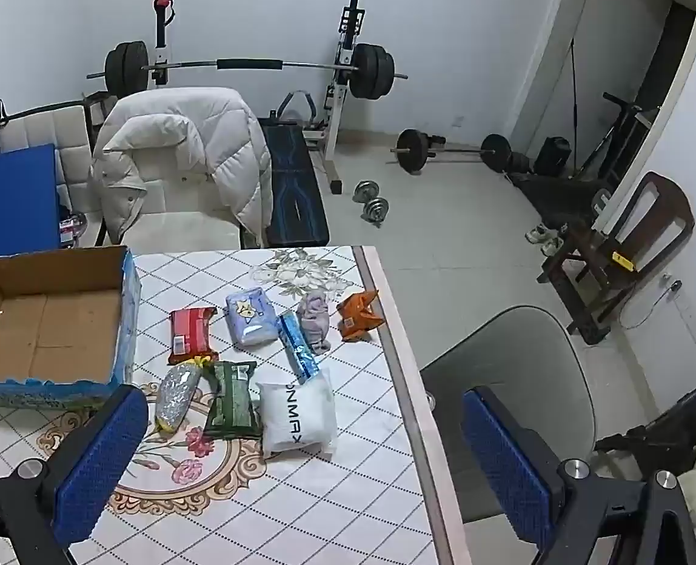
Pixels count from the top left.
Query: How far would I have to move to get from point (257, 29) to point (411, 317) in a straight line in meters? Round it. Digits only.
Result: 1.7
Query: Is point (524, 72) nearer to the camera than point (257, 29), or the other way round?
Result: point (257, 29)
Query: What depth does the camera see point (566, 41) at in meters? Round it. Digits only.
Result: 2.0
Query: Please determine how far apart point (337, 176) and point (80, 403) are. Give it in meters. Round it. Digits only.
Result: 1.9
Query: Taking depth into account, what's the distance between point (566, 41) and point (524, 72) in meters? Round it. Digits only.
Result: 0.5
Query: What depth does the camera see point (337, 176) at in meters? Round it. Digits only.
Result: 2.1
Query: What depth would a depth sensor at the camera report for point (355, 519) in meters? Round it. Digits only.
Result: 0.5
